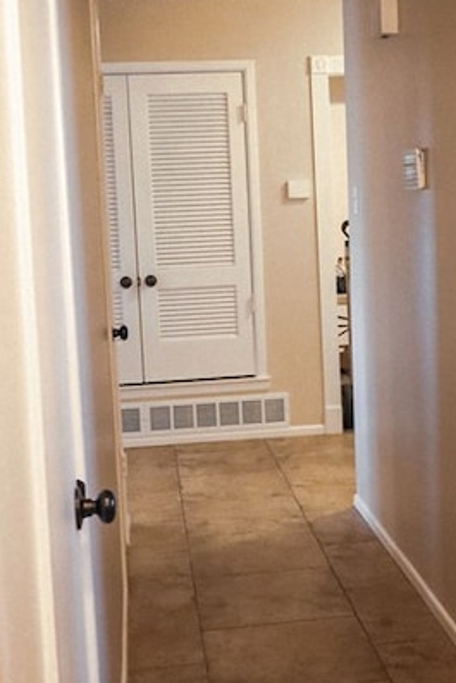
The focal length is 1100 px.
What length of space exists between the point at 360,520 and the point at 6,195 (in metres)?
3.85

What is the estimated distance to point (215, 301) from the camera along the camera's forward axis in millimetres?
6248

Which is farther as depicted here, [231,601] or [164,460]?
[164,460]

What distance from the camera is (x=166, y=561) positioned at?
434cm

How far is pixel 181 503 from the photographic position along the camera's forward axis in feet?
16.9

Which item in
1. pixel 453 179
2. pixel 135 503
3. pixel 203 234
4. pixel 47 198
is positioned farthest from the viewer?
pixel 203 234

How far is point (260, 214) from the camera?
6210 mm

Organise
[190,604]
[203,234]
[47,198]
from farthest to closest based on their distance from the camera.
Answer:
[203,234] → [190,604] → [47,198]

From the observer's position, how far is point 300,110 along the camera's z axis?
20.2 feet

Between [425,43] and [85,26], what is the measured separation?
3.33ft

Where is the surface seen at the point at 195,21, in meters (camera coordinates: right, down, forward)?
(-0.17, -1.75, 6.04)

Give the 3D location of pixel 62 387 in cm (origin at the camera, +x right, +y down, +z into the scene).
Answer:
(-23, 7, 161)

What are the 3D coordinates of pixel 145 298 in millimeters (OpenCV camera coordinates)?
(-451, -242, 6186)

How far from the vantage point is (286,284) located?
629 cm

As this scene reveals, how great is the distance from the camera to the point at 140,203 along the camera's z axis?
6.13 m

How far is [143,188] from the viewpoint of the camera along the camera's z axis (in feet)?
20.1

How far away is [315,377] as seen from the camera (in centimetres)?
635

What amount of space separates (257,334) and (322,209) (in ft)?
2.65

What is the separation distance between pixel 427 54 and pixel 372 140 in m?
0.89

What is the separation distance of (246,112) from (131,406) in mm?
1763

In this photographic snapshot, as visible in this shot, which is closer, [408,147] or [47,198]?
[47,198]

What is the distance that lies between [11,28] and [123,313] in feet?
16.8
